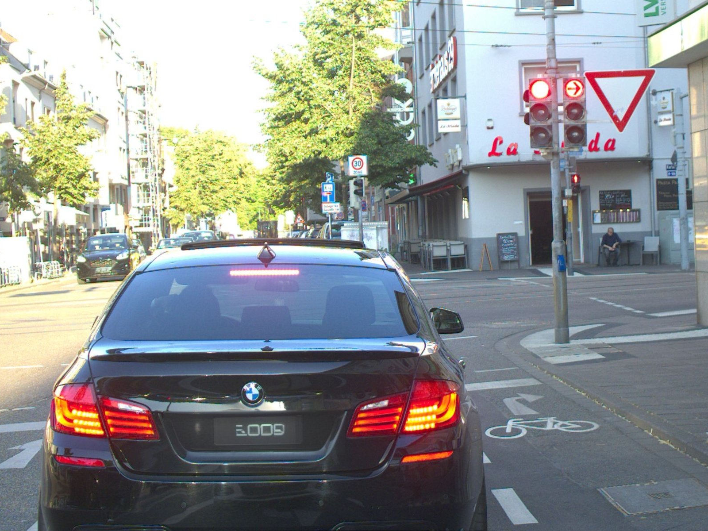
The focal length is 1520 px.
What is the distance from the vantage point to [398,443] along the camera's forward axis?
566 centimetres

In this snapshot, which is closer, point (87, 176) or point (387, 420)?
point (387, 420)

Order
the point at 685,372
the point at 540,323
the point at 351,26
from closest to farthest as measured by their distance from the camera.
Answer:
the point at 685,372, the point at 540,323, the point at 351,26

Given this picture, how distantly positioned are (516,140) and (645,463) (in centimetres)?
3738

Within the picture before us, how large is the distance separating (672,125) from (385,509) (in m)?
42.9

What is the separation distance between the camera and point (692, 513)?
7755mm

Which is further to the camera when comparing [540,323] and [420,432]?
[540,323]

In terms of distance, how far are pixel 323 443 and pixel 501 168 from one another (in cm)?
4153

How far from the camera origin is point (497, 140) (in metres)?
46.7

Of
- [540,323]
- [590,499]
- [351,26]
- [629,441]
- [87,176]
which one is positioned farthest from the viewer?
[87,176]

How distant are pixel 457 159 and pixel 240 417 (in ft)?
165

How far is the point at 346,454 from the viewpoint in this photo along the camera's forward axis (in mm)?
5532

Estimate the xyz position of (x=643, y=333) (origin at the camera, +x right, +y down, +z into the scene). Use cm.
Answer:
(363, 85, 1900)

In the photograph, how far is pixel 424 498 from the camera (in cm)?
554

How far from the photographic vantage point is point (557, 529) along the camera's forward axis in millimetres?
7684

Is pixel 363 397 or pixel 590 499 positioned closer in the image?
pixel 363 397

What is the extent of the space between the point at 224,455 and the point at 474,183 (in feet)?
145

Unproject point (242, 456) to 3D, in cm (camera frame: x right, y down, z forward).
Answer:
(-42, 71, 568)

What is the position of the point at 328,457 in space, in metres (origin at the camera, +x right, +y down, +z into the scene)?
(-0.10, 0.70, 5.54)

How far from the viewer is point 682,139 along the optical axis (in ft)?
155

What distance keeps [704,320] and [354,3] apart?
30574mm

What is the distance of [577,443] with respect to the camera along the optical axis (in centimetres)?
1037

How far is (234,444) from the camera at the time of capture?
559cm
